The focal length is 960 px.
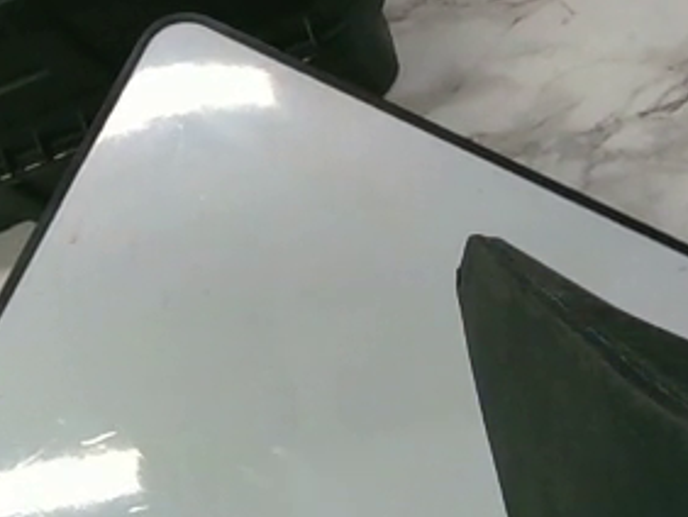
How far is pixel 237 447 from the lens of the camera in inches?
16.77

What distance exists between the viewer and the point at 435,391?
43.5cm

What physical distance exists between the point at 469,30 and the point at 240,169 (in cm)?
21.3

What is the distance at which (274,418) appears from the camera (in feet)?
1.410

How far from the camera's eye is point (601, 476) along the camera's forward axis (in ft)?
0.332

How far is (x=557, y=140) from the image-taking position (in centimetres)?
54.0

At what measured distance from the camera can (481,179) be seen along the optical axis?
0.448 m

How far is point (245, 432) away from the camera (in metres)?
0.427

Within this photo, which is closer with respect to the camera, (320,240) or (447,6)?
(320,240)

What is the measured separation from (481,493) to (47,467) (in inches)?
7.35

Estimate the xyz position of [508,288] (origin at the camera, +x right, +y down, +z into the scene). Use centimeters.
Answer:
(2.1, 0.4, 12.7)

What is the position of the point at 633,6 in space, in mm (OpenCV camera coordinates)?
(162, -143, 548)

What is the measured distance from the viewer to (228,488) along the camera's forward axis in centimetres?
42.4

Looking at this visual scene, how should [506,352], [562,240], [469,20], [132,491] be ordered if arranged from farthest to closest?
[469,20] > [562,240] > [132,491] > [506,352]

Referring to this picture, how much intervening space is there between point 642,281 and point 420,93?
0.607 ft

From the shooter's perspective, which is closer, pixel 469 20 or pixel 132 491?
pixel 132 491

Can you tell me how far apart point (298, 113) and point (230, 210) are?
0.183ft

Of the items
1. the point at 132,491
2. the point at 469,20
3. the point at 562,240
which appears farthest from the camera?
the point at 469,20

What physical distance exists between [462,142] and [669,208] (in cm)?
12.7

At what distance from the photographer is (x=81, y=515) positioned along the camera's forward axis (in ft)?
1.358

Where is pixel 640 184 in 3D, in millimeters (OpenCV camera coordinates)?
(153, -40, 518)

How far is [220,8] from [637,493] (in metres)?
0.402

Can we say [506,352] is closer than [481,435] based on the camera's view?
Yes
